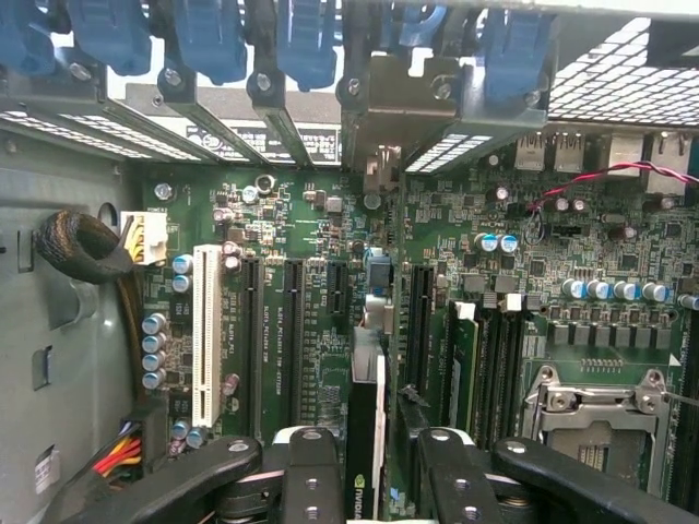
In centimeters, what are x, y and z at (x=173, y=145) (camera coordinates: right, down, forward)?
(-6.5, -4.5, 15.8)

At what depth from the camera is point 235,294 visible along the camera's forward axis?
209mm

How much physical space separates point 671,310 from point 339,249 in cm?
17.0

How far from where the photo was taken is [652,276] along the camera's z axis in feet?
0.698

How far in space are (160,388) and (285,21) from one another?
0.187m

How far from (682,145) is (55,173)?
24.7cm

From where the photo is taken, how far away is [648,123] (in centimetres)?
17.0

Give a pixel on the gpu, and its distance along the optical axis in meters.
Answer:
(365, 436), 0.138 meters

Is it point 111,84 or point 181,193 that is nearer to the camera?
point 111,84

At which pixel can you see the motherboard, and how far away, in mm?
(459, 251), 210 mm

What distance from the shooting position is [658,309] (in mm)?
214

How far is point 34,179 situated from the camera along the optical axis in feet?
0.469

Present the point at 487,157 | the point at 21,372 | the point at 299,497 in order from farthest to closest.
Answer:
1. the point at 487,157
2. the point at 21,372
3. the point at 299,497

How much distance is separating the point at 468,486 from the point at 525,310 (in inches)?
4.97

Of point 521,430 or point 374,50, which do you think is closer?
point 374,50

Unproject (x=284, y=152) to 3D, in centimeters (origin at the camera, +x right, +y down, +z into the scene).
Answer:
(-3.1, -5.5, 20.6)

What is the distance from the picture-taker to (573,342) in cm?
21.0

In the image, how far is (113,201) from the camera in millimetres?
192

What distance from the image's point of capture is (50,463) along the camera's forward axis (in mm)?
159
